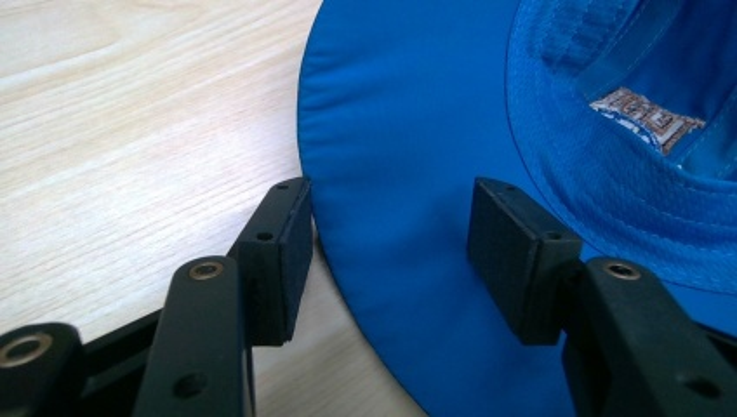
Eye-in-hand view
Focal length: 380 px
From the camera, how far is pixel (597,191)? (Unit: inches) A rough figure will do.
4in.
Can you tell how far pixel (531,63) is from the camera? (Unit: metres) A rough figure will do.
0.12m.
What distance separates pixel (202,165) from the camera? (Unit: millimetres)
118mm.
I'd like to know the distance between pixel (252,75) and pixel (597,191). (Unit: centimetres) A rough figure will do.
12cm.
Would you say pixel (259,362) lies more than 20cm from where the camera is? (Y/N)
N.
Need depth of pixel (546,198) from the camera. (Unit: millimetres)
108mm.
